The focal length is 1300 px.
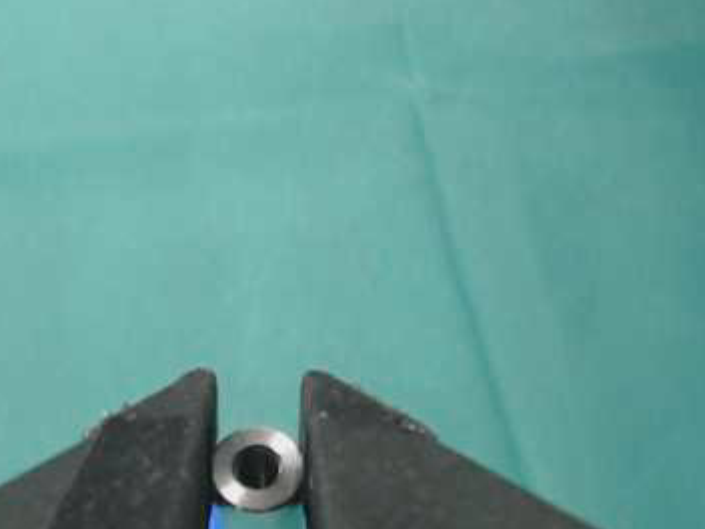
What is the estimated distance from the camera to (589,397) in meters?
0.321

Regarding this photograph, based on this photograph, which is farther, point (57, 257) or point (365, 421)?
point (57, 257)

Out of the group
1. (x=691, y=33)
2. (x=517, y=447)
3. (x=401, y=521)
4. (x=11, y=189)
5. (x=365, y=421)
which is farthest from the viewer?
(x=691, y=33)

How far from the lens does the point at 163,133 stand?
36.6cm

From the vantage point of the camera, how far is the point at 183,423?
0.127 m

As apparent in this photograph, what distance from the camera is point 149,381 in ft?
1.041

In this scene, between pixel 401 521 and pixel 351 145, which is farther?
pixel 351 145

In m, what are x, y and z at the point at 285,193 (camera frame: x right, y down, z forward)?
(-0.018, -0.019, 0.355)

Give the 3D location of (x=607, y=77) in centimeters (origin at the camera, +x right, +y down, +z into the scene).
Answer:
(7.3, -5.4, 38.7)

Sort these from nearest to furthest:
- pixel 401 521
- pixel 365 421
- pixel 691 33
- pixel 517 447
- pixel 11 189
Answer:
pixel 401 521, pixel 365 421, pixel 517 447, pixel 11 189, pixel 691 33

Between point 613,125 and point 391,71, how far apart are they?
0.065m

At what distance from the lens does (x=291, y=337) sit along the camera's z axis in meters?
0.327

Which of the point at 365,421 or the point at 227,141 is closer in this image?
the point at 365,421

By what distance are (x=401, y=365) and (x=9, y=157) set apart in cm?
12.5

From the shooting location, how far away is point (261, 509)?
0.134 m

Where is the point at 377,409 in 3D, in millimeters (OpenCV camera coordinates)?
(3, 15, 136)

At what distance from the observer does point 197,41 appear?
15.29 inches

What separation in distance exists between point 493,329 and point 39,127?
14.0 cm

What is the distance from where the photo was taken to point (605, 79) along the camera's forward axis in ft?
1.269

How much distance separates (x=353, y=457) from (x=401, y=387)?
7.91 inches

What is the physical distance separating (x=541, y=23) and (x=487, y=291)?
0.334ft

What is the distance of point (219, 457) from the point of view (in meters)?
0.137

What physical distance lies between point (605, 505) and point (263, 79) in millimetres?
158
